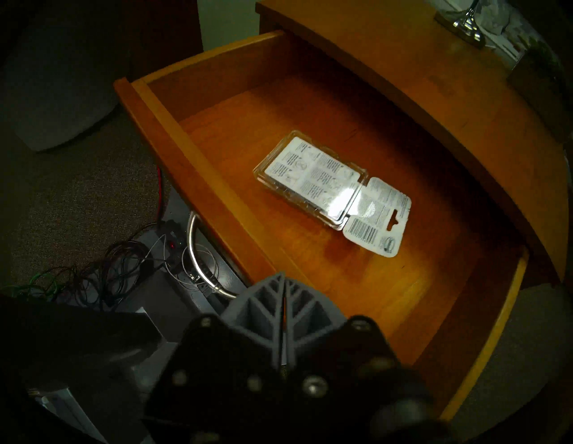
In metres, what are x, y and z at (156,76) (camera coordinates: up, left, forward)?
(0.166, 0.145, 0.221)

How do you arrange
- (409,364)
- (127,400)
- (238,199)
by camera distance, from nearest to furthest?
1. (238,199)
2. (409,364)
3. (127,400)

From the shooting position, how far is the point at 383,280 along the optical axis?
0.236m

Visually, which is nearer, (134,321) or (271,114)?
(271,114)

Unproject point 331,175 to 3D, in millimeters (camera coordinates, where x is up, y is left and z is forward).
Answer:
(51, -56, 247)

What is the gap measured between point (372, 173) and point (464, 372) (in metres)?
0.245

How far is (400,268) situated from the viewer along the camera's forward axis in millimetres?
244

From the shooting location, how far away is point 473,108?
0.230 metres

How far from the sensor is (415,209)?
0.912 feet

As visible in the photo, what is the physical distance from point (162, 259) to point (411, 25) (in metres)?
0.790

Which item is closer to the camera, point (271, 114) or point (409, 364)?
point (409, 364)

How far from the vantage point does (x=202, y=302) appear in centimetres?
55.6

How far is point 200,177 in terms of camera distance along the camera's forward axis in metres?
0.171

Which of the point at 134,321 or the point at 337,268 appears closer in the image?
the point at 337,268

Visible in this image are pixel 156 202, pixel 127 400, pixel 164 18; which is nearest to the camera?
pixel 127 400

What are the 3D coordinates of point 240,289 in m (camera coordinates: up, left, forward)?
(-0.195, 0.121, 0.610)

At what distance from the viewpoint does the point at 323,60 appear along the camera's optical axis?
0.375 meters

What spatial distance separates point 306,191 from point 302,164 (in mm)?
36

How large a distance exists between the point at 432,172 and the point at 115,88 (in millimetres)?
431

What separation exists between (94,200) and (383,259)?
99.6 cm

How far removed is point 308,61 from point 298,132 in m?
0.190

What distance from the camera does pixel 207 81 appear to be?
0.882 feet

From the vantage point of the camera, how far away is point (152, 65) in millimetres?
528
